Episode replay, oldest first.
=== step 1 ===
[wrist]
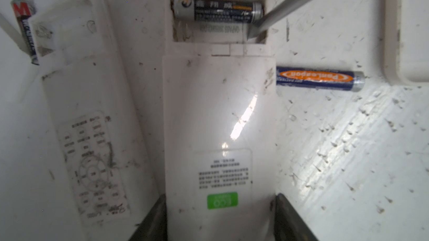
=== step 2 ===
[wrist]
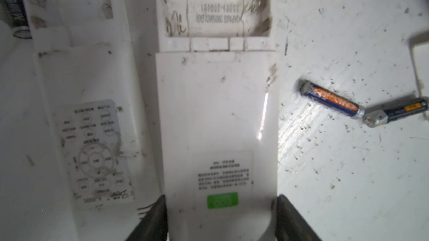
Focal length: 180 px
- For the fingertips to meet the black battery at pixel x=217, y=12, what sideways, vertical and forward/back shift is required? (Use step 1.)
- left: 0.0 in, then up: 3.4 in, then forward: 1.1 in
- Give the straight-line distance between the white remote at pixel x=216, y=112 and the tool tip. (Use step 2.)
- ~1.9 in
